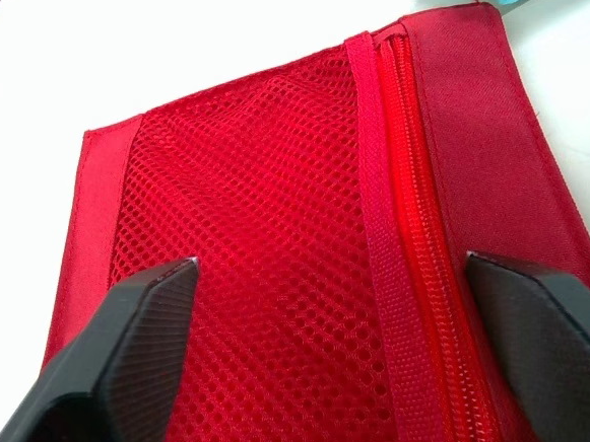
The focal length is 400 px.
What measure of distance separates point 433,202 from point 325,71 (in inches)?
2.65

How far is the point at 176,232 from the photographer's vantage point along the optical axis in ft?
0.434

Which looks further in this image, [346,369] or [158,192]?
[158,192]

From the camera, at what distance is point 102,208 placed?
0.157 meters

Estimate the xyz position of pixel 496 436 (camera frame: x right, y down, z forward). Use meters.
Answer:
(0.039, 0.042, 0.075)

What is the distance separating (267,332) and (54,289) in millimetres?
99

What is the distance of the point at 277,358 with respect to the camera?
0.334 feet

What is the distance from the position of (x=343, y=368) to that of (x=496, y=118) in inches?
3.11

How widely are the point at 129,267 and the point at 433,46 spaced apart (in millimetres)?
123

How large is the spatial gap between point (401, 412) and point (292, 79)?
113mm

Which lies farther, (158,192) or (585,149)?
(158,192)

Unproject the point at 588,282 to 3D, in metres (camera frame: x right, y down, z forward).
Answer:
(0.064, 0.013, 0.085)

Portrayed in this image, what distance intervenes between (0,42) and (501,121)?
0.385 m

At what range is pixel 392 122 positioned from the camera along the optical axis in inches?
4.52

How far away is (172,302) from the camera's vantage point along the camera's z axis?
3.31 inches

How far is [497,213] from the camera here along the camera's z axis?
9.8 centimetres

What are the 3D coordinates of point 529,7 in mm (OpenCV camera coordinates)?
(75, -68, 126)

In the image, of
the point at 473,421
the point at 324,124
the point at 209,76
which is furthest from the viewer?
the point at 209,76

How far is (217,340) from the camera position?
110 mm

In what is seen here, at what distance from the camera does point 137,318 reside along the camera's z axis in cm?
6.6

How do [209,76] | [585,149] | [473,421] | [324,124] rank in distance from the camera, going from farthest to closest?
[209,76] > [324,124] > [585,149] > [473,421]

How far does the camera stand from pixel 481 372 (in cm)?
8.1
